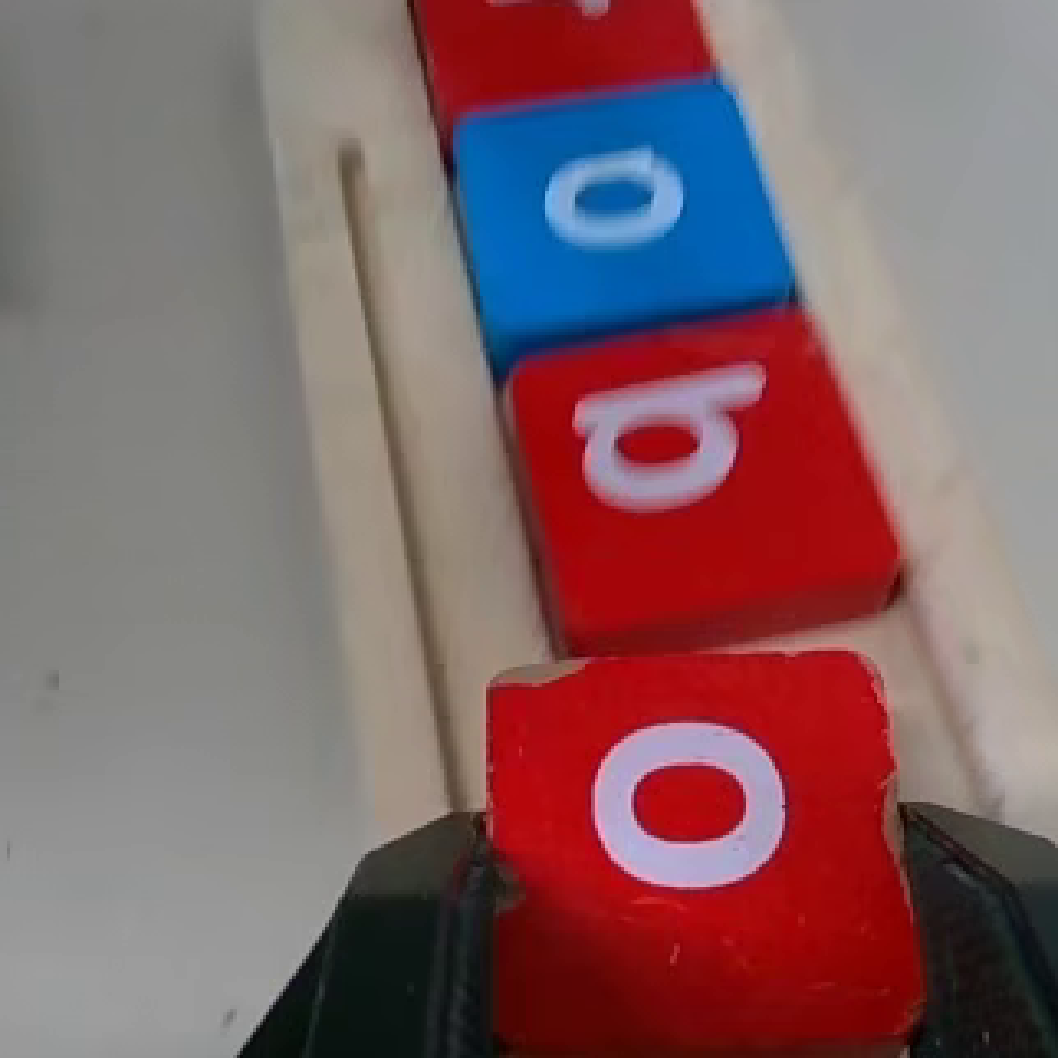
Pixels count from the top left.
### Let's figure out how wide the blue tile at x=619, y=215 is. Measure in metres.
The blue tile at x=619, y=215: about 0.031 metres.

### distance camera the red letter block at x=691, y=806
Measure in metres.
About 0.093 metres from the camera.

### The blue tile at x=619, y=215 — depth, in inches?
Maybe 5.1 inches.

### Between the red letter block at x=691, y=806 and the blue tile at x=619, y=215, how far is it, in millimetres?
Somewhere around 68 millimetres.

